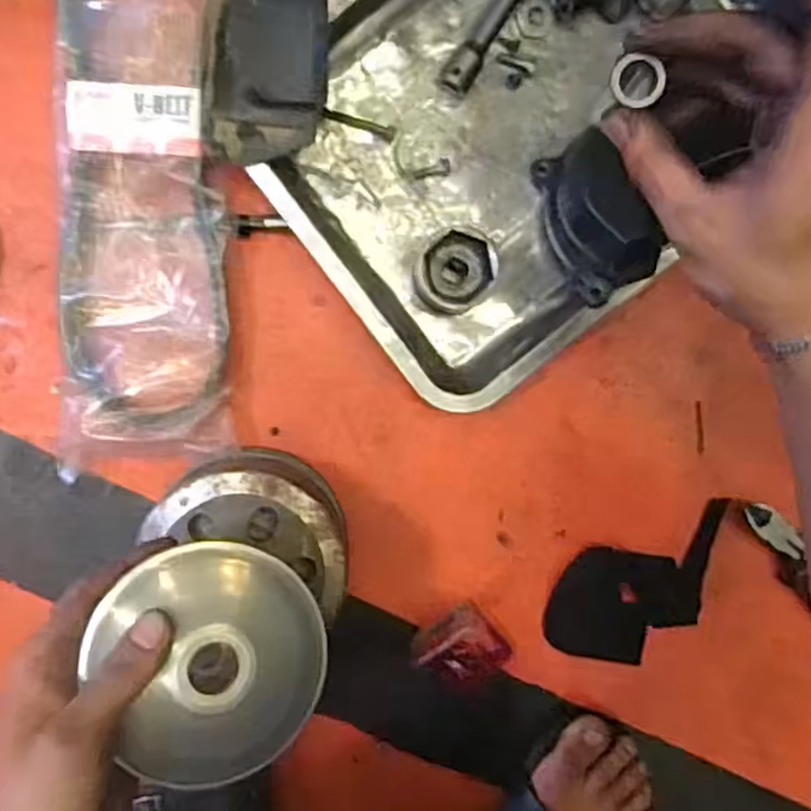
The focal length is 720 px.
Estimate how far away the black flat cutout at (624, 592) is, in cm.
53.8
